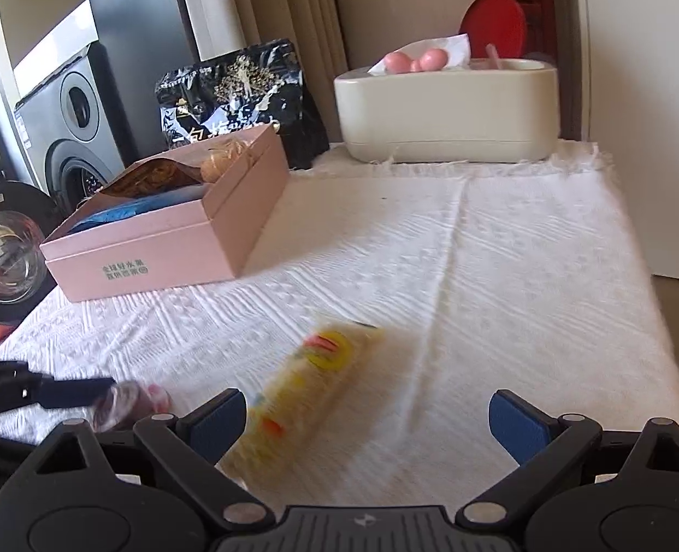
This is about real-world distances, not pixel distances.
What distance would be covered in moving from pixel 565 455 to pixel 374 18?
87.4cm

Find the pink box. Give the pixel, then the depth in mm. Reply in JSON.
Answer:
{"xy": [175, 244], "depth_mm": 284}

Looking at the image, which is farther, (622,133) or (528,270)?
(622,133)

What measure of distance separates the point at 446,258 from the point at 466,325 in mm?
66

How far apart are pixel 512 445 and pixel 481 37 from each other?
708 millimetres

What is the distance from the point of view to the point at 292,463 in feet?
0.547

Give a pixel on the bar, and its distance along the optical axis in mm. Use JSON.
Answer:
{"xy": [305, 392], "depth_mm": 177}

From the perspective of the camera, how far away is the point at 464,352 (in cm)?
20.0

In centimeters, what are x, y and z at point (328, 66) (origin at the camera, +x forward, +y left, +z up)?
(71.1, 2.7, 40.3)

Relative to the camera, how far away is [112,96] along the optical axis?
0.758 metres

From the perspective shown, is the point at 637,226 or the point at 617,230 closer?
the point at 617,230

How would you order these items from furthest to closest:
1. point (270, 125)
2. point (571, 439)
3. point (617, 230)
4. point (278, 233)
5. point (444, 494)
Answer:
point (270, 125), point (278, 233), point (617, 230), point (444, 494), point (571, 439)

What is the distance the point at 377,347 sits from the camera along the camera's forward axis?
21.6 centimetres

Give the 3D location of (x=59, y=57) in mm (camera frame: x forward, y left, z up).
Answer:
(772, 752, 586)

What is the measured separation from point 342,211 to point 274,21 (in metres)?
0.433

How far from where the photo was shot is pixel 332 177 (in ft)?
1.402

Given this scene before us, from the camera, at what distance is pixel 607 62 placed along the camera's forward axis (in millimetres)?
669

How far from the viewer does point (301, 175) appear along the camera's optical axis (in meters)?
0.447

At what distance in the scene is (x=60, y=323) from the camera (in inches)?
12.39
